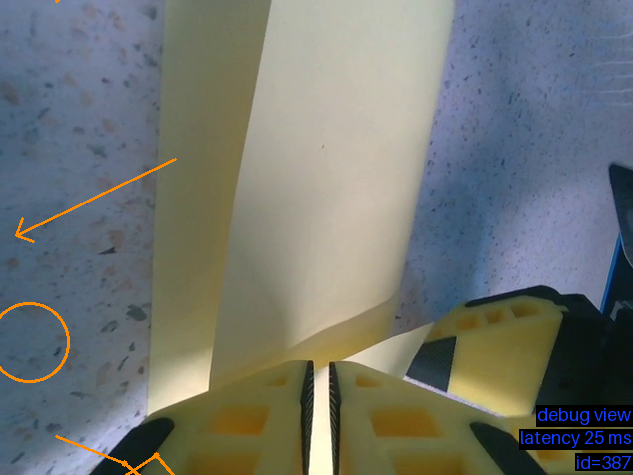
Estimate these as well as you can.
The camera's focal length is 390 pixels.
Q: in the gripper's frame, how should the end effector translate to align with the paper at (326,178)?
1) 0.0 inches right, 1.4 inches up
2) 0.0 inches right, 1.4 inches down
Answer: 1
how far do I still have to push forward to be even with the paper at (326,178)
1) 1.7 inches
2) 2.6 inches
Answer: 1
